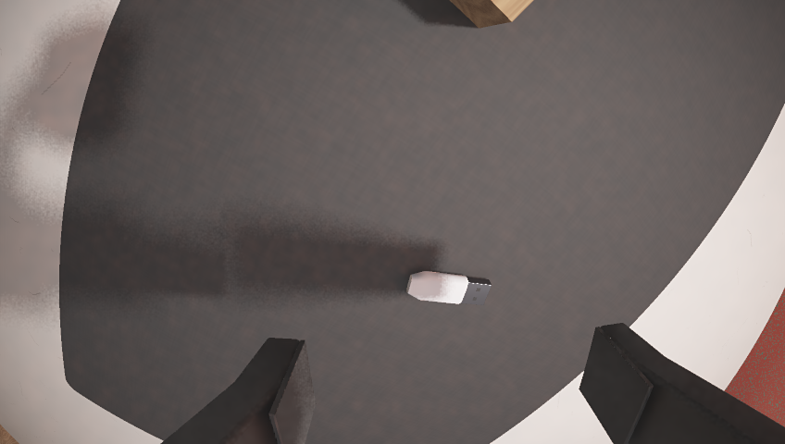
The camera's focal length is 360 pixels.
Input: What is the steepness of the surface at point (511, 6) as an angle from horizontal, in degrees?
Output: 0°
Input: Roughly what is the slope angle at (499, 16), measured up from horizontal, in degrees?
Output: 89°
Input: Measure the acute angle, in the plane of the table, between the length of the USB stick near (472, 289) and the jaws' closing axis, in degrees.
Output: 13°
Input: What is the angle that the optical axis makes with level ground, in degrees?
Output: 64°
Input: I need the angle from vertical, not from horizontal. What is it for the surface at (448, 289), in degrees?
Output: 89°
